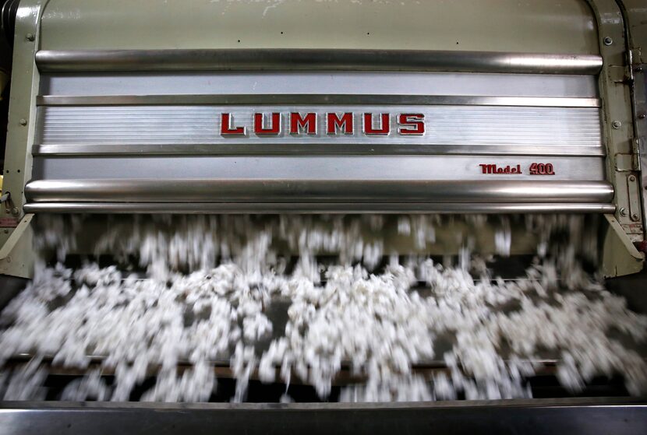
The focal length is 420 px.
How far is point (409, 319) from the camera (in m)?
1.114
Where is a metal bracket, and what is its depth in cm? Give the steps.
Location: (619, 251)
Endpoints: (609, 215), (626, 274)
Size in pixels = √((626 − 609)² + (274 − 215)²) = 61 px
Real size ≈ 17.6 cm
Distance from the camera = focal length × real size / size in pixels = 420 × 17.6 / 61 = 121.2 cm
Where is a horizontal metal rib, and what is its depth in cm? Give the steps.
Location: (295, 207)
Endpoints: (24, 207), (613, 207)
Size in pixels = 613 − 24 = 589 px
Real size ≈ 174.2 cm
Distance from the camera = focal length × real size / size in pixels = 420 × 174.2 / 589 = 124.2 cm
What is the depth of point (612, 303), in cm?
115.6
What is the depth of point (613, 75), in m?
1.296
